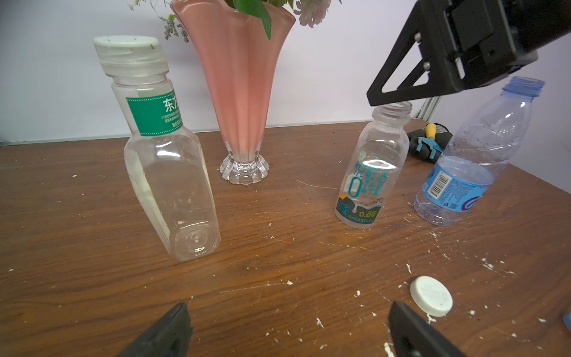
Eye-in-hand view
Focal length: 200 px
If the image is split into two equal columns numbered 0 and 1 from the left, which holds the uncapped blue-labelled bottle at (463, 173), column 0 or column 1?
column 1
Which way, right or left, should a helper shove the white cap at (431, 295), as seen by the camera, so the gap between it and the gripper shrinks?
left
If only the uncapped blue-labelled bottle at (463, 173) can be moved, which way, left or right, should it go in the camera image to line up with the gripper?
left
